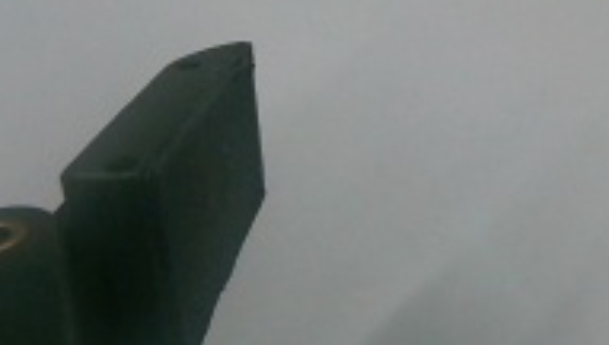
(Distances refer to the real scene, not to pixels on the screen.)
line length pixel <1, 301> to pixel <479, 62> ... 5.4 in
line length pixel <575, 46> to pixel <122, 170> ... 5.7 in
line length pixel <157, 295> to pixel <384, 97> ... 4.0 in
